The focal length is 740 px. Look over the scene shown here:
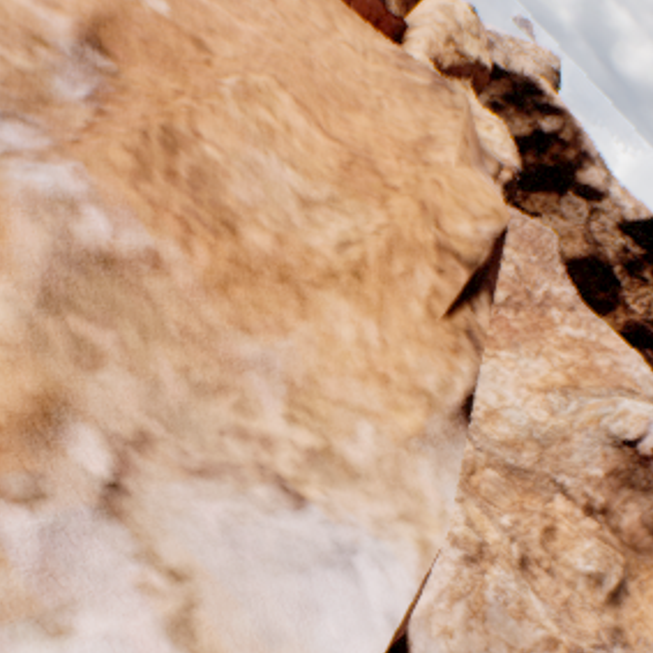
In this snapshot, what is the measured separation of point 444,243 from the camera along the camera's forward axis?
750 cm

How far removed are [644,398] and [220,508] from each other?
78.7 feet

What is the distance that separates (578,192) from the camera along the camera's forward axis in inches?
2088

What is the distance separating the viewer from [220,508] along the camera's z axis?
157 inches

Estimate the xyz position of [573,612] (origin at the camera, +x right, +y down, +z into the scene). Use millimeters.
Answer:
(6210, 7315, 18505)

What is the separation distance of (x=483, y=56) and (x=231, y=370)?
44339 millimetres

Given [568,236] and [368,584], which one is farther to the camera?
[568,236]

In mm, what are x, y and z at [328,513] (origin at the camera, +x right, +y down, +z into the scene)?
(9, 1177, 4494)

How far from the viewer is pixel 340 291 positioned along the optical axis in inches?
240

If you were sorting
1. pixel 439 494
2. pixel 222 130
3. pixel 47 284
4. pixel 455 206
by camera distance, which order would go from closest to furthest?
pixel 47 284, pixel 439 494, pixel 222 130, pixel 455 206

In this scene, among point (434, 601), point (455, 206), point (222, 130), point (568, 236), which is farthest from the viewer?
point (568, 236)

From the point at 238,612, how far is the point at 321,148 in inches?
198

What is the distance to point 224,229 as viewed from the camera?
5.74 metres

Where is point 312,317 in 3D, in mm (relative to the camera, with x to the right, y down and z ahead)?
(-127, -31, 5712)

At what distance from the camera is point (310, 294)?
589cm

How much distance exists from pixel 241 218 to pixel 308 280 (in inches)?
27.9

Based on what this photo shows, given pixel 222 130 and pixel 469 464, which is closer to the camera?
pixel 222 130

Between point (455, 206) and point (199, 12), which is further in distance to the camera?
point (455, 206)

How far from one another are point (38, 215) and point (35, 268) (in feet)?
1.35

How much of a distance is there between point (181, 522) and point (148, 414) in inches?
31.1

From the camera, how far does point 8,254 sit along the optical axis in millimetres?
4205

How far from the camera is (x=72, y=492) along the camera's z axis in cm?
342

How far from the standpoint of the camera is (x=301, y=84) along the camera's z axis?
781cm
